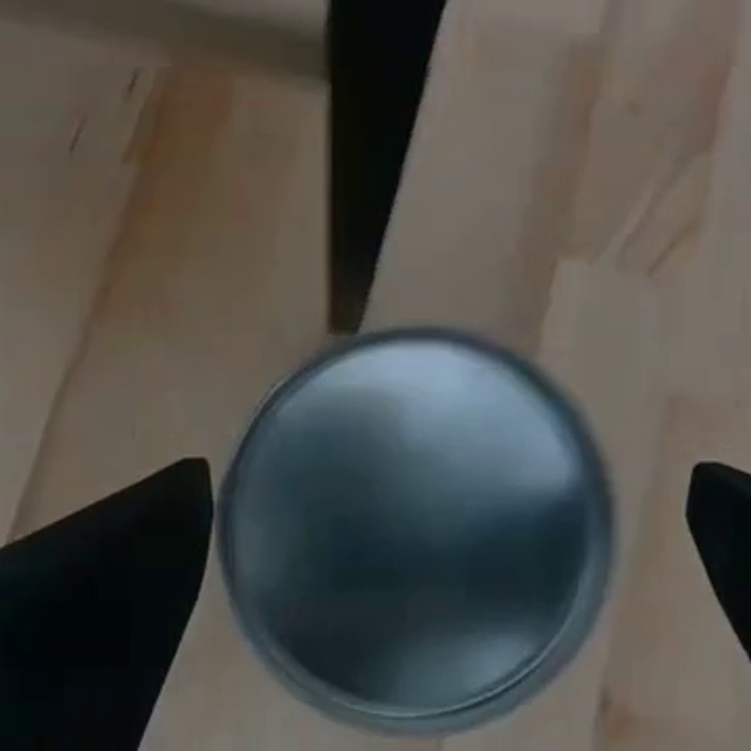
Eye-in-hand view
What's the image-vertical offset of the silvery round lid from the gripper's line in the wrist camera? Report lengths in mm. 6 mm down
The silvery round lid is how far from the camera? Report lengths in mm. ~117 mm
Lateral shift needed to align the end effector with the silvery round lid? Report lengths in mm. 8 mm to the left
